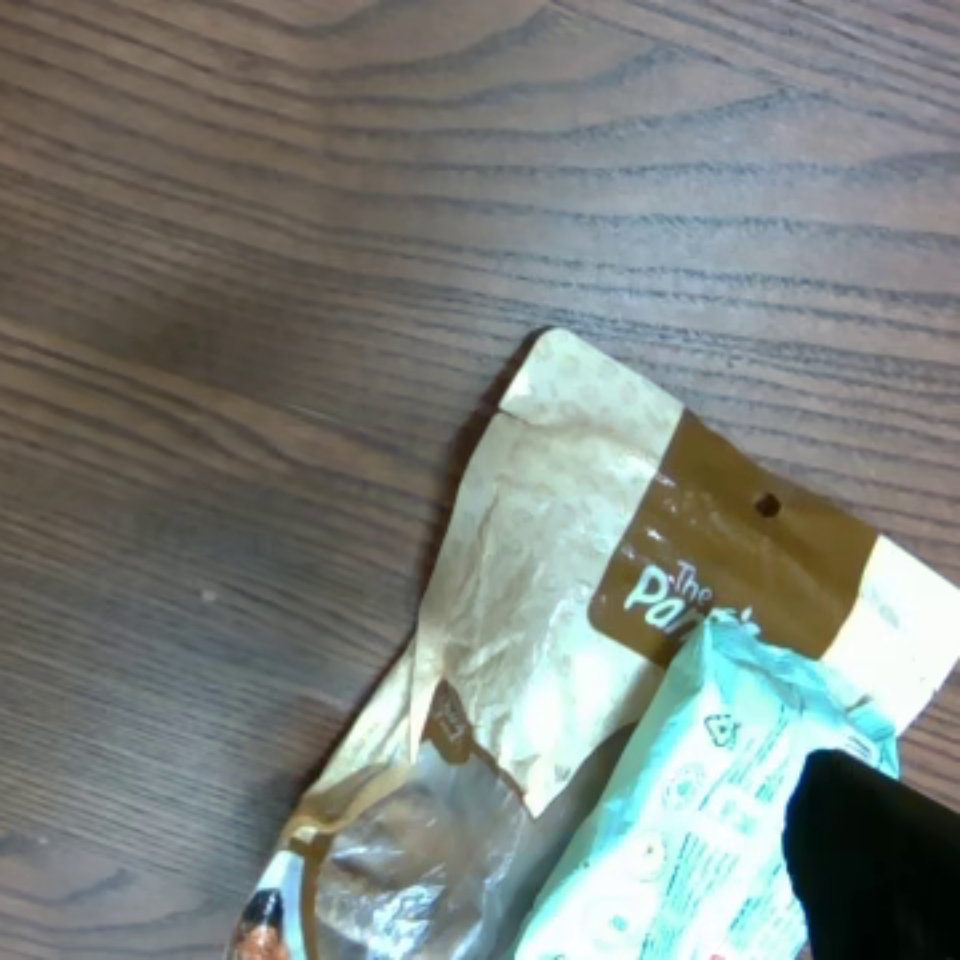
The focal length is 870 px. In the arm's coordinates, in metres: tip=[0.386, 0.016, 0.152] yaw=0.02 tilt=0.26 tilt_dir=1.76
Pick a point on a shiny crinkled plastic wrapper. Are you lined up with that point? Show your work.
Shiny crinkled plastic wrapper: pixel (625, 529)
Where the gripper would land: (386, 493)
Offset right in the image ≈ 0.062 m
Offset up in the image ≈ -0.002 m
Image right, in the arm's axes = (cos(yaw), sin(yaw)) = (cos(0.02), sin(0.02)) = (1.000, 0.020)
Image up, in the arm's axes = (-sin(yaw), cos(yaw)) = (-0.020, 1.000)
Move = offset right * image right + offset up * image up = 0.062 * (1.000, 0.020) + (-0.002) * (-0.020, 1.000) = (0.062, -0.001) m
Target = tip + move = (0.386, 0.016) + (0.062, -0.001) = (0.448, 0.015) m
Length of the move = sqrt(0.062^2 + (-0.001)^2) = 0.062 m
Lined up (within 0.02 m)? 0.062 >= 0.02, so no
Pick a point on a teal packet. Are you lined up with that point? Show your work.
Teal packet: pixel (668, 884)
Where the gripper would land: (386, 493)
Offset right in the image ≈ 0.073 m
Offset up in the image ≈ -0.087 m
Image right, in the arm's axes = (cos(yaw), sin(yaw)) = (cos(0.02), sin(0.02)) = (1.000, 0.020)
Image up, in the arm's axes = (-sin(yaw), cos(yaw)) = (-0.020, 1.000)
Move = offset right * image right + offset up * image up = 0.073 * (1.000, 0.020) + (-0.087) * (-0.020, 1.000) = (0.075, -0.086) m
Target = tip + move = (0.386, 0.016) + (0.075, -0.086) = (0.461, -0.070) m
Length of the move = sqrt(0.075^2 + (-0.086)^2) = 0.114 m
Lined up (within 0.02 m)? 0.114 >= 0.02, so no
